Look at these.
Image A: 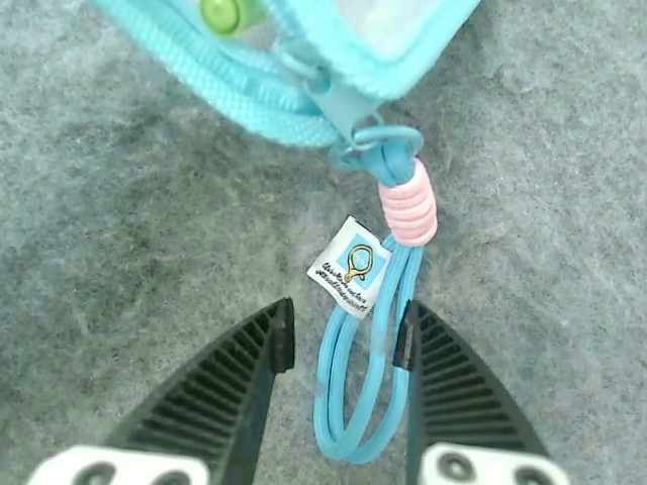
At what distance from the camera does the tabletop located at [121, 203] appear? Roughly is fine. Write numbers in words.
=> Eighteen centimetres.
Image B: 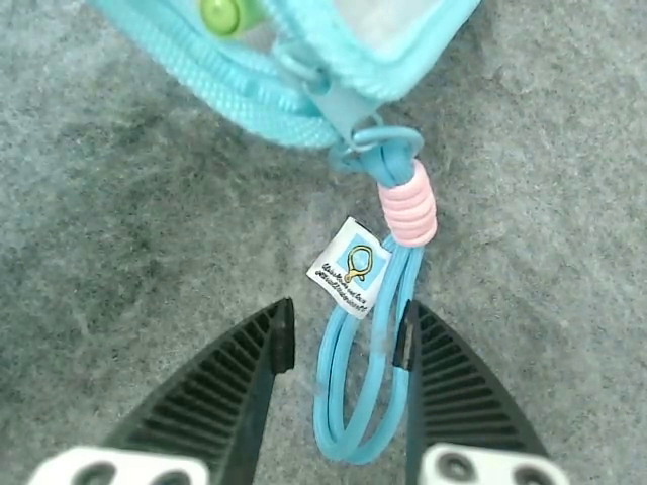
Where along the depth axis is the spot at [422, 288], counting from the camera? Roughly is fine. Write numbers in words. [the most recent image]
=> Nineteen centimetres.
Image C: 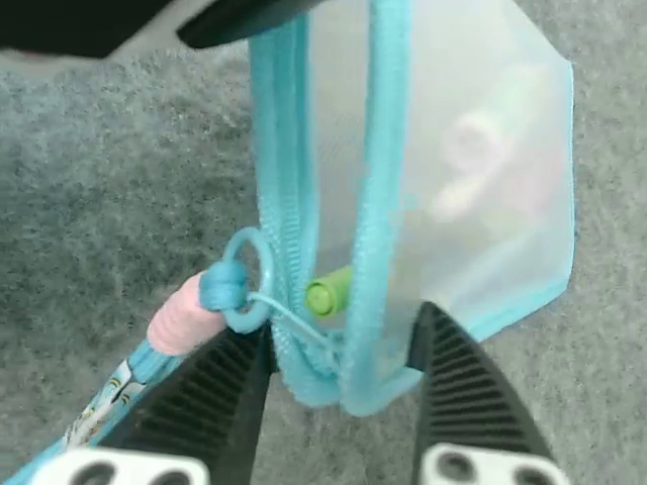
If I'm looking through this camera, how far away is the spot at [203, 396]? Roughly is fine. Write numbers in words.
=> Nine centimetres.
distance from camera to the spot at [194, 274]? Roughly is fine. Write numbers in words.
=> Nineteen centimetres.
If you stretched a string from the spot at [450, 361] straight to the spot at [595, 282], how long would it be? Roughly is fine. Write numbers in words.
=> Twenty-one centimetres.
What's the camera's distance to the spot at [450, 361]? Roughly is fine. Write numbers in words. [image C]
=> Eleven centimetres.
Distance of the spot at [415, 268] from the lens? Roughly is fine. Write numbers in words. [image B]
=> Nineteen centimetres.
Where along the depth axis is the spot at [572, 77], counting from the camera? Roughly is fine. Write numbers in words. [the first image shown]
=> Twenty-three centimetres.
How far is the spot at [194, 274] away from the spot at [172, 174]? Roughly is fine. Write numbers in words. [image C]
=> Four centimetres.
